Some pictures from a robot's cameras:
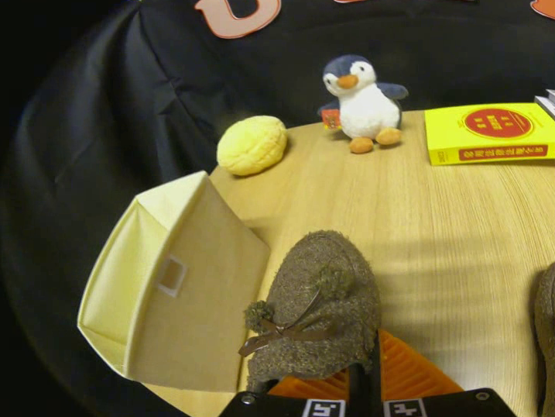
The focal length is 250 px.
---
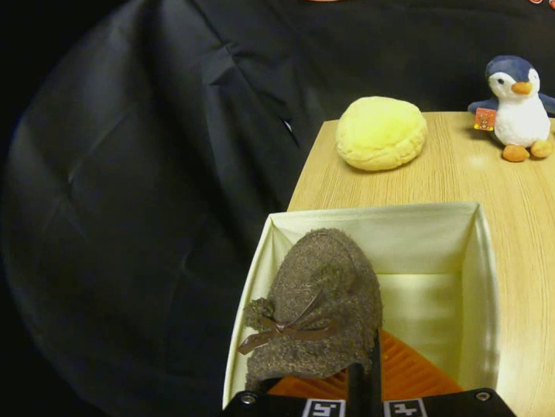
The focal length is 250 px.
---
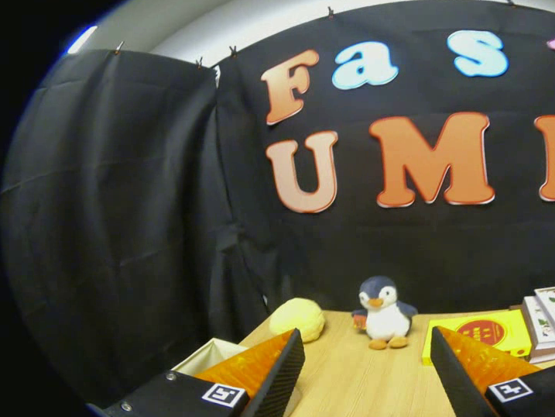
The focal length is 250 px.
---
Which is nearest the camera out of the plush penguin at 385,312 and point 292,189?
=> Looks like the plush penguin at 385,312.
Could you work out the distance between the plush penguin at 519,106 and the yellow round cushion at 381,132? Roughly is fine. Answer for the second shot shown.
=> Straight line: 10 inches.
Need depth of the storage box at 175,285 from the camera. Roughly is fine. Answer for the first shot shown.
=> Around 9 inches.
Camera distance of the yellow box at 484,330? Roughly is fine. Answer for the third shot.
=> Depth: 15 inches.
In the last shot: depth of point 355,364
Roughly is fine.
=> It's about 20 inches away.
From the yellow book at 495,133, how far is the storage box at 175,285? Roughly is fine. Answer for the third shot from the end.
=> Somewhere around 20 inches.
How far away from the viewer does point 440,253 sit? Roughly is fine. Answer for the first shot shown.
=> Close to 10 inches.
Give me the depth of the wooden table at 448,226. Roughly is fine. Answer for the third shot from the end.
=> That's 11 inches.
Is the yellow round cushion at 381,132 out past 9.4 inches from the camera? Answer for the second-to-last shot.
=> Yes
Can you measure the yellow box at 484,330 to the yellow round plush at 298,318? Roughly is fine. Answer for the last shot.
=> I get 20 inches.
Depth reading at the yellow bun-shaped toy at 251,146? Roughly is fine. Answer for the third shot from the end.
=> 21 inches or so.
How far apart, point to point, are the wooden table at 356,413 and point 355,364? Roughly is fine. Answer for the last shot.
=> Somewhere around 7 inches.
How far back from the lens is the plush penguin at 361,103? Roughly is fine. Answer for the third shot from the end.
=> Roughly 17 inches from the viewpoint.
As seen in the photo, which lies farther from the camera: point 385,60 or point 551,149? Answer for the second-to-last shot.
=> Point 385,60, I'd say.
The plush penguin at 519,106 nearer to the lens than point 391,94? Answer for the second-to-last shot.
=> Yes
